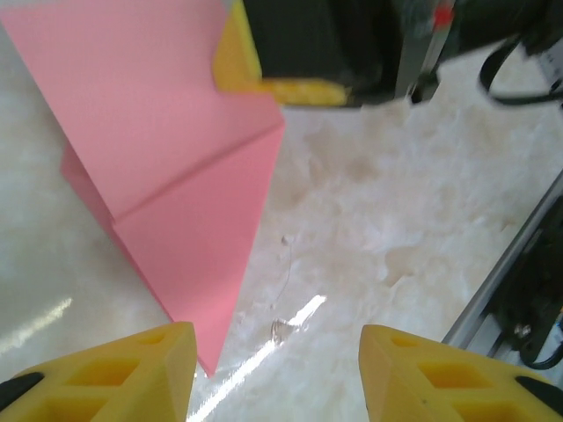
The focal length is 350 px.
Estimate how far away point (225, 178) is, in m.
0.164
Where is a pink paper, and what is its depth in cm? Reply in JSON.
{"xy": [169, 162], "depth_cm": 15.6}
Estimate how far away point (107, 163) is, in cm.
14.8
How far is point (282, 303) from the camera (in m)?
0.222
